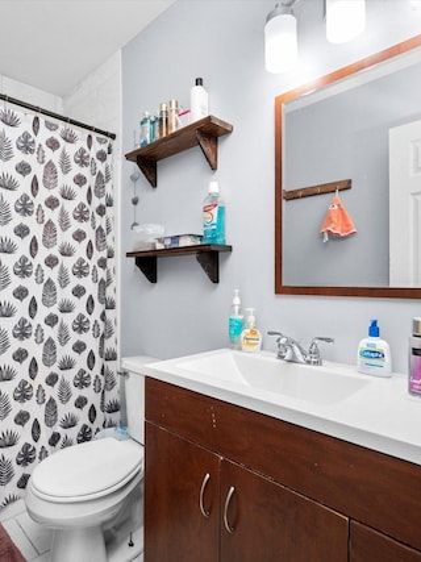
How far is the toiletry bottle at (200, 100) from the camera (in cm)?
141.3
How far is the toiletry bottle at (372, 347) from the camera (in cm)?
95.8
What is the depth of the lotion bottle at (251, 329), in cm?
127.1
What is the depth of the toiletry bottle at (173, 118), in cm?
154.3
